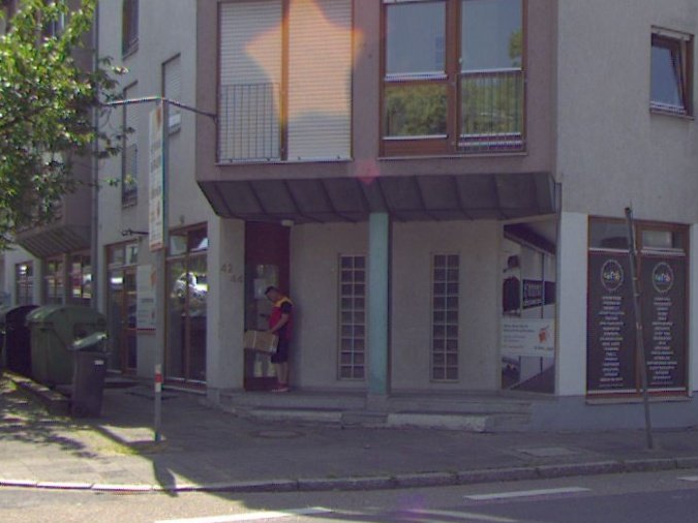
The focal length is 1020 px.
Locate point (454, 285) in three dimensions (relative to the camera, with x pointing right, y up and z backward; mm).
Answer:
(1641, -367, -15716)

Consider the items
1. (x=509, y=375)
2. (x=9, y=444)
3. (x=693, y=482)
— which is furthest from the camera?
(x=509, y=375)

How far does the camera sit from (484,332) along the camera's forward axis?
15565 millimetres

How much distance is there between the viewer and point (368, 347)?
1472cm

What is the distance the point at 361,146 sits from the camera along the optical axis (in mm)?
14100

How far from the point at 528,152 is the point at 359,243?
3.67 metres

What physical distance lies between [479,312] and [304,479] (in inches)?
249

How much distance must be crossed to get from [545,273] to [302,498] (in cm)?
695

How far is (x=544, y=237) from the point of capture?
14.7m

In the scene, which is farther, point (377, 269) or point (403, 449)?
point (377, 269)

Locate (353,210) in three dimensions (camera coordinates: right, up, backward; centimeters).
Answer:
(8, 76, -1603)

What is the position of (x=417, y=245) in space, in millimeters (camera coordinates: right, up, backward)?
(1069, 232, -15897)

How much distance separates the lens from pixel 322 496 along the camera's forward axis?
8979 millimetres

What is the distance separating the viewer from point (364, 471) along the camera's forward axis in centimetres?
1021

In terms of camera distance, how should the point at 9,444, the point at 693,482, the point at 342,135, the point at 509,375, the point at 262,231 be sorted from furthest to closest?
the point at 262,231 → the point at 509,375 → the point at 342,135 → the point at 9,444 → the point at 693,482

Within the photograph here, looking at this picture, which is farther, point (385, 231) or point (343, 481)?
point (385, 231)

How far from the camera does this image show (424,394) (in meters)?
14.5

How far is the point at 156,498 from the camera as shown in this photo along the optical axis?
8771 mm

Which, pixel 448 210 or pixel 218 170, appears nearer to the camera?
pixel 218 170

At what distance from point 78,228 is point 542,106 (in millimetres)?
11733

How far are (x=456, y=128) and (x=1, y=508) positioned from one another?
7.81 m

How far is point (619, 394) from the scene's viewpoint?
49.3 ft

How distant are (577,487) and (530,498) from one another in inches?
45.2
